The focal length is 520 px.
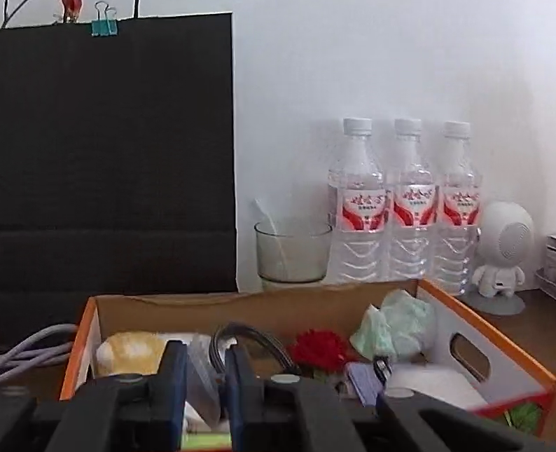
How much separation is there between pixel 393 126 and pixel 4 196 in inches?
16.81

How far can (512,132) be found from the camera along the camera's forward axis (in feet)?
2.10

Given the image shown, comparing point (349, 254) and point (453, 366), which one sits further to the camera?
point (349, 254)

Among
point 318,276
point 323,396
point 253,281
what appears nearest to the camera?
point 323,396

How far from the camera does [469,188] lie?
59.1 centimetres

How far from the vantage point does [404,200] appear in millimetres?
576

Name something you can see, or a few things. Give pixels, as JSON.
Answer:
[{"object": "clear packet", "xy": [204, 388]}]

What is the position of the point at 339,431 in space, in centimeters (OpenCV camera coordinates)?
(1.1, 3.4, 8.2)

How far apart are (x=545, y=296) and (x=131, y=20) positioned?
24.46 inches

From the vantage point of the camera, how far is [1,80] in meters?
0.43

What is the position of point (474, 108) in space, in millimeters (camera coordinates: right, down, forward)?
(252, -146, 622)

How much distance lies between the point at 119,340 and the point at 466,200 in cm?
41.5

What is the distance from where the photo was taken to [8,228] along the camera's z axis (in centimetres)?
45.8

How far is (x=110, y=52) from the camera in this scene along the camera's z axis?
446 millimetres

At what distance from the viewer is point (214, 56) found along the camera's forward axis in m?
0.45

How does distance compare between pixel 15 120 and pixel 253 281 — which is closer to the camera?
pixel 15 120

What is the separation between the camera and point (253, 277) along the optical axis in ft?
2.01

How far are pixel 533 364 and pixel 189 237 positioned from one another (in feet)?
1.05
